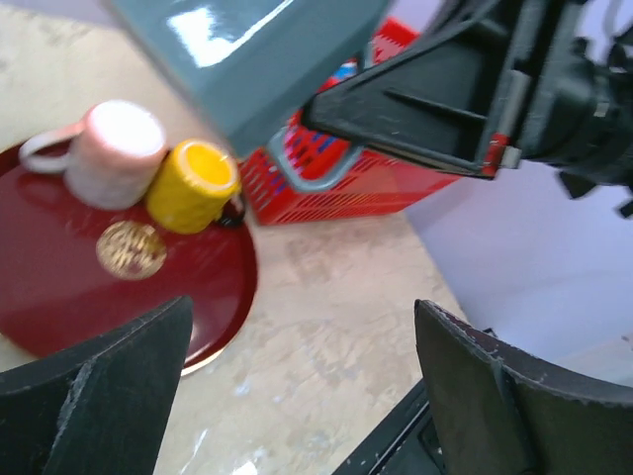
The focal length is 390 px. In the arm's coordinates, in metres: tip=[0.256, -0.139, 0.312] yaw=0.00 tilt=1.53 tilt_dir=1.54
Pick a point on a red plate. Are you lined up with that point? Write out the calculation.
Red plate: pixel (60, 297)
Going straight down, the gripper lands at: (109, 441)
Offset right in the picture ≈ -0.082 m
Offset up in the picture ≈ 0.113 m
Picture right, in the arm's axes = (cos(yaw), sin(yaw)) = (cos(0.00), sin(0.00)) = (1.000, 0.000)
Picture up, in the arm's axes = (-sin(yaw), cos(yaw)) = (0.000, 1.000)
Move = offset right · picture right + offset up · picture up = -0.082 · (1.000, 0.000) + 0.113 · (0.000, 1.000) = (-0.082, 0.113) m
Goal = tip + move = (0.256, -0.139) + (-0.082, 0.113) = (0.174, -0.026) m
Distance to move = √((-0.082)² + 0.113²) = 0.140 m
Lined up (within 0.02 m)? 0.140 ≥ 0.02, so no
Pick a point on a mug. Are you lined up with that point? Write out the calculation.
Mug: pixel (117, 150)
Going straight down, the gripper lands at: (109, 441)
Offset right in the picture ≈ -0.091 m (as if seen from straight overhead; perspective puts the point's pixel right of the landing spot)
Offset up in the picture ≈ 0.232 m
Picture right, in the arm's axes = (cos(yaw), sin(yaw)) = (cos(0.00), sin(0.00)) = (1.000, 0.000)
Picture up, in the arm's axes = (-sin(yaw), cos(yaw)) = (0.000, 1.000)
Move = offset right · picture right + offset up · picture up = -0.091 · (1.000, 0.000) + 0.232 · (0.000, 1.000) = (-0.091, 0.232) m
Goal = tip + move = (0.256, -0.139) + (-0.091, 0.232) = (0.165, 0.093) m
Distance to move = √((-0.091)² + 0.232²) = 0.249 m
Lined up (within 0.02 m)? 0.249 ≥ 0.02, so no
